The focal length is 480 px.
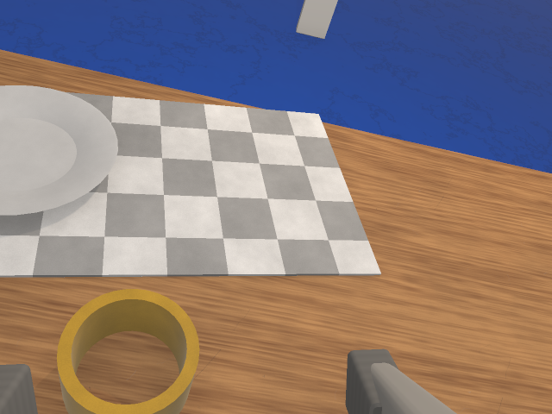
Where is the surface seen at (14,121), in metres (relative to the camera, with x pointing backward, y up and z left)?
(-0.493, 0.090, 0.276)

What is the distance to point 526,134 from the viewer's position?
2.122 metres

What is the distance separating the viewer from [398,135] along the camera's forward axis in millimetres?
1876

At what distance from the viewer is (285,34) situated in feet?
7.285

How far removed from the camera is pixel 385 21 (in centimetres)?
259.3

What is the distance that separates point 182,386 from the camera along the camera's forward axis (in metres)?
0.313

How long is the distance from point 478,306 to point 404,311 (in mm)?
85

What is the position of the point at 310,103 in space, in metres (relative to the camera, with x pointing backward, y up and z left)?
(-1.879, 0.403, -0.130)

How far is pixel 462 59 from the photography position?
2.496 m

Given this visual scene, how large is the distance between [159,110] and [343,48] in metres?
1.854

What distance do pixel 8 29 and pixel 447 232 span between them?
178.8 cm

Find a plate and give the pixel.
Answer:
(9,150)

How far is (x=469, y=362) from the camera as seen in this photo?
1.458 ft

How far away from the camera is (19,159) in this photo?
1.508 feet
